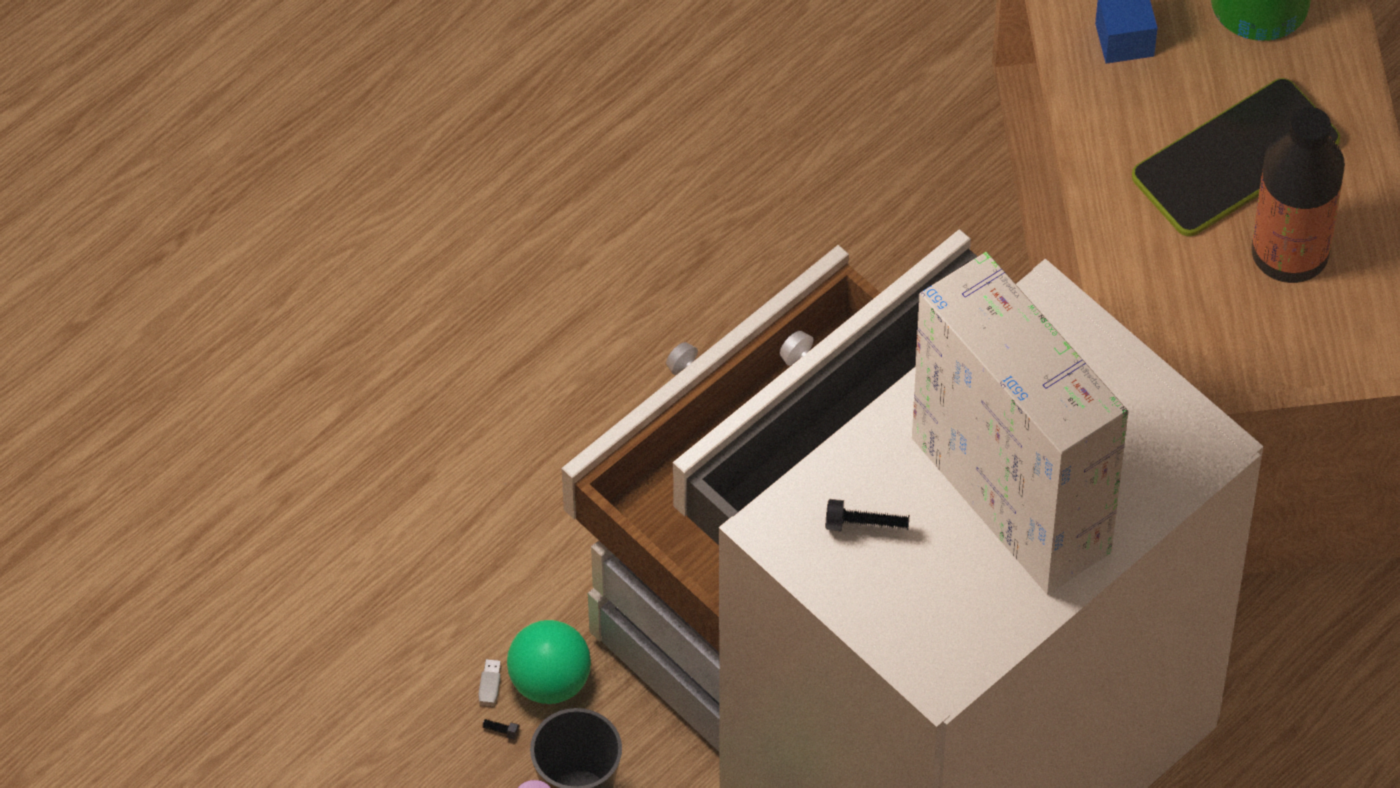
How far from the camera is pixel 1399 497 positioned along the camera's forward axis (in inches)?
173.56

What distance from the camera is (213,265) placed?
15.230ft

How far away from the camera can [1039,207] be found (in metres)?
4.65

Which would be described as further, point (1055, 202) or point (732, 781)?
point (1055, 202)

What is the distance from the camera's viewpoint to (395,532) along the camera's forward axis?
177.51 inches

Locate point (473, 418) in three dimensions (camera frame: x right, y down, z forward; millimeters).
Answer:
(-186, 20, 4564)

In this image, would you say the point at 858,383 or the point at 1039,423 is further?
the point at 858,383

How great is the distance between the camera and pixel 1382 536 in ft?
14.63

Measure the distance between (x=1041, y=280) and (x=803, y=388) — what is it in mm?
195

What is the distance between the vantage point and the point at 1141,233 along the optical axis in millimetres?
4348

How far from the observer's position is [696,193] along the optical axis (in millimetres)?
4677

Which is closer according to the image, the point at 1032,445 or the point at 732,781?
the point at 1032,445

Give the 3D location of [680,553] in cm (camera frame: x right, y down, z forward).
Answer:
(-1.5, 12.3, 429.0)

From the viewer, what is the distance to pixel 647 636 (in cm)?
444.0

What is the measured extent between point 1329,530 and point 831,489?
0.57 meters

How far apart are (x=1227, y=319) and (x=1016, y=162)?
41.6cm

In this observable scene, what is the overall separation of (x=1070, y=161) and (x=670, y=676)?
514mm
